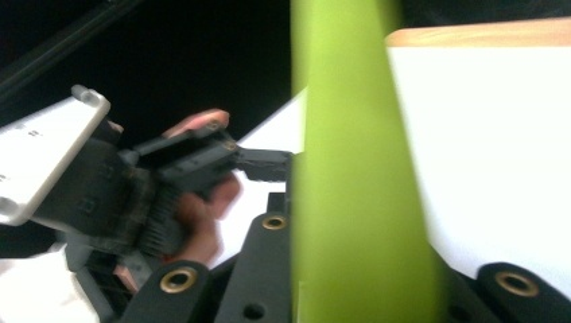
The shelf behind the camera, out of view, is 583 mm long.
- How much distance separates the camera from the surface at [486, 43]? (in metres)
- roughly 0.427 metres
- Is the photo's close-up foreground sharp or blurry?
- Blurry
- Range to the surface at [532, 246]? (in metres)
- roughly 0.205 metres
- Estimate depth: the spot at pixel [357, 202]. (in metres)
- roughly 0.060 metres
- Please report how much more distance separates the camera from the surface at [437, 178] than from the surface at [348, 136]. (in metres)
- roughly 0.220 metres
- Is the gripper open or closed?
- The gripper is closed around a green object.
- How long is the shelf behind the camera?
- The shelf behind the camera is 583 mm long.
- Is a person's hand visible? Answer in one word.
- Yes
